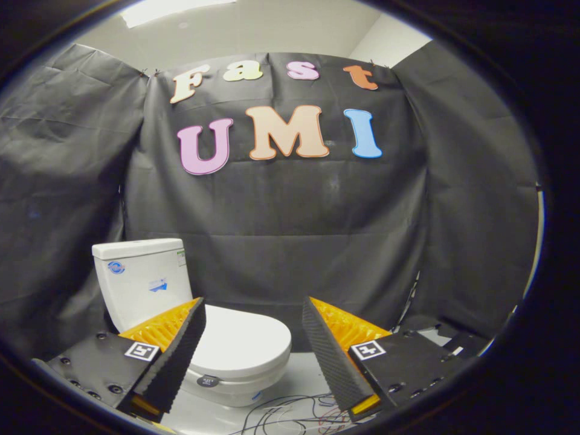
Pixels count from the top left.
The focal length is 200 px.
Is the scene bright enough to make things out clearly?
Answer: Yes, it's well lit
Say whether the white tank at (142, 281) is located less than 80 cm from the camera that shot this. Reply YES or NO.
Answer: YES
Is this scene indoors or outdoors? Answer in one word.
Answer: Indoors
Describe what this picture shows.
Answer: A wide-angle view shows a gripper's two black and yellow fingers in front of a white toilet, with black sheeting behind it and colourful letters spelling "Fast UMI".
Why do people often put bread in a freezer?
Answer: Freezing bread slows down spoilage so it keeps for longer.
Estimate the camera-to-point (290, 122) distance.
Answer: I'd estimate 79.7 cm.
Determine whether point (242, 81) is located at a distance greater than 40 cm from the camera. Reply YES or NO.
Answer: YES
